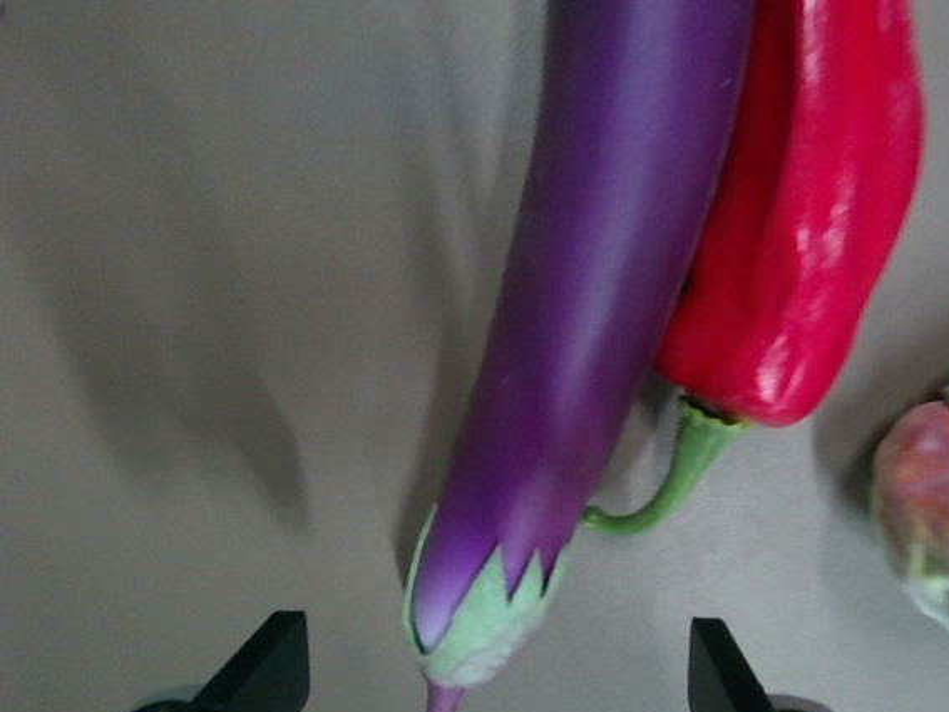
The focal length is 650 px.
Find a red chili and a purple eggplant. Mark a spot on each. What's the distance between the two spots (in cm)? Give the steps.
Red chili: at (820, 175), depth ≈ 12.0 cm
Purple eggplant: at (641, 74), depth ≈ 12.1 cm
Difference in the image plane ≈ 3.8 cm
Depth difference = 12.1 - 12.0 = 0.1 cm
Distance = sqrt(difference in the image plane^2 + depth difference^2) = sqrt(3.8^2 + 0.1^2) = 3.8 cm
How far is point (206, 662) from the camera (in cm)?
20.4
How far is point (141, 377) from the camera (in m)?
0.175
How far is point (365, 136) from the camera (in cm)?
15.7
